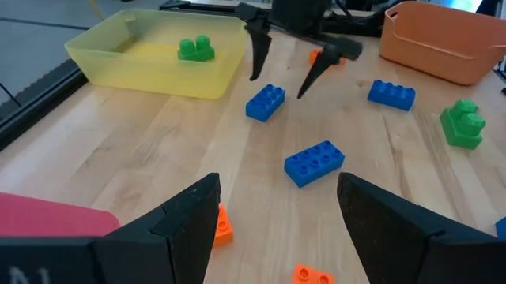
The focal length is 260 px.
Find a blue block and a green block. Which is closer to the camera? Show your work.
Blue block: at (320, 158), depth ≈ 29.4 cm
Green block: at (462, 122), depth ≈ 32.6 cm
Comparison: 29.4 < 32.6
Closer: blue block
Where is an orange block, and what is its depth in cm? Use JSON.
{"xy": [224, 236], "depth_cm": 23.2}
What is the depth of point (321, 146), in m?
0.307
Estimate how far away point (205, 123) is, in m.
0.363
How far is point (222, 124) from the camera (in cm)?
36.2
